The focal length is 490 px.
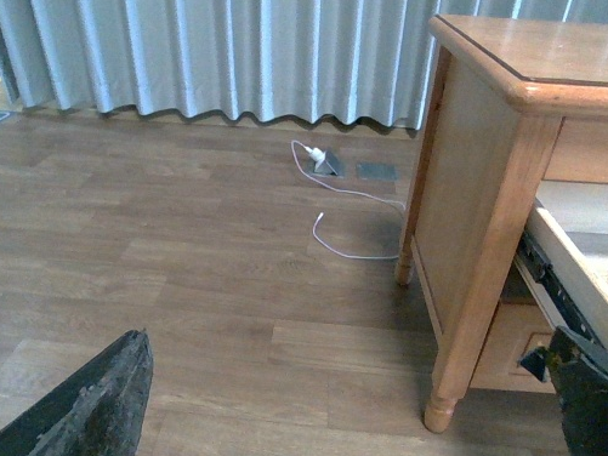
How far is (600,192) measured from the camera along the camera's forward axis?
56.1cm

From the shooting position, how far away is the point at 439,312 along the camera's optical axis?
705 mm

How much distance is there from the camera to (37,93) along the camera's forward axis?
5.986 feet

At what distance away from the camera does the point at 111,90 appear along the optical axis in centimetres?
180.5

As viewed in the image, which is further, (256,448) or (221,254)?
(221,254)

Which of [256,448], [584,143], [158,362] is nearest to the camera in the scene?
[584,143]

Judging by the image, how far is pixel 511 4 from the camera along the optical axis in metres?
1.604

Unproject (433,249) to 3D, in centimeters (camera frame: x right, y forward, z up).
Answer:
(20.5, 77.2, -3.4)

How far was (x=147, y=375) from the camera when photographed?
9.7 cm

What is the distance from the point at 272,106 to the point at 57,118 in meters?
0.848

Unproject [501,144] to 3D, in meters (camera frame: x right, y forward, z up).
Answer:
(0.194, 0.482, 0.081)

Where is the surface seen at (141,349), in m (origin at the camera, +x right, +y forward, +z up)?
(-0.032, 0.093, -0.024)

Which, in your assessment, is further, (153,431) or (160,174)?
(160,174)

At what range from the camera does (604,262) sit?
1.800ft

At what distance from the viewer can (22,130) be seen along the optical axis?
5.750 ft

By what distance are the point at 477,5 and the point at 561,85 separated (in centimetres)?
138.1

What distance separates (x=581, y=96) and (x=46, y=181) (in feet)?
4.521

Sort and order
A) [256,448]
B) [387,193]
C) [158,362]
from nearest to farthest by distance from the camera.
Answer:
[256,448]
[158,362]
[387,193]

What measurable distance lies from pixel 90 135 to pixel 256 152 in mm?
613

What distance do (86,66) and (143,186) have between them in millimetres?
671

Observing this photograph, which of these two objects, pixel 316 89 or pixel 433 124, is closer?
pixel 433 124

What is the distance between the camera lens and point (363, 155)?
5.432ft

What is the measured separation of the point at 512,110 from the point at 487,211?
105 millimetres
